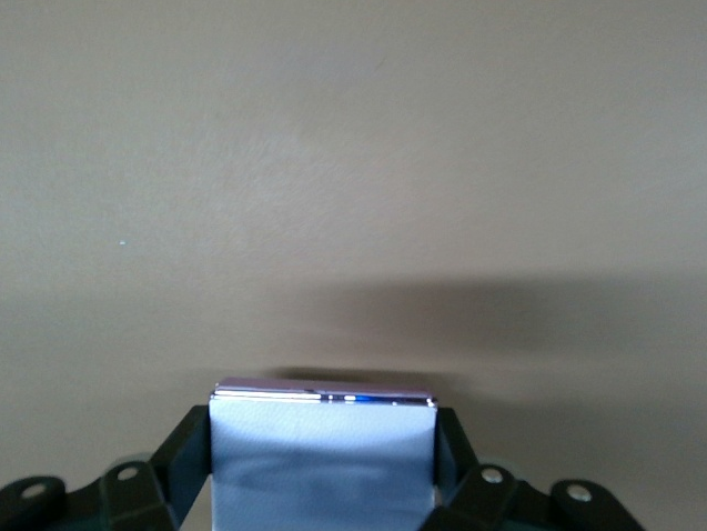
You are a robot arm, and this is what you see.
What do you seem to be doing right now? I seem to be holding a flat, shiny-edged object between my gripper fingers, close to a plain surface.
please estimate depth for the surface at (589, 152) ~0.173 m.
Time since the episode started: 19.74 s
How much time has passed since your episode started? 19.74 s have passed since the episode started.
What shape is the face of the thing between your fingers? Its visible face looks roughly rectangular.
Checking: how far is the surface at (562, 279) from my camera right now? ~0.176 m.
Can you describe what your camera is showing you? A black gripper at the bottom of the view holds a pale bluish, flat object with a glossy lavender edge in front of a plain greyish-beige surface with soft shadows on it.
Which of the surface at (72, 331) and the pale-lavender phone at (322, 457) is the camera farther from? The surface at (72, 331).
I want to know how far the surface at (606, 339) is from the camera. ~0.176 m.
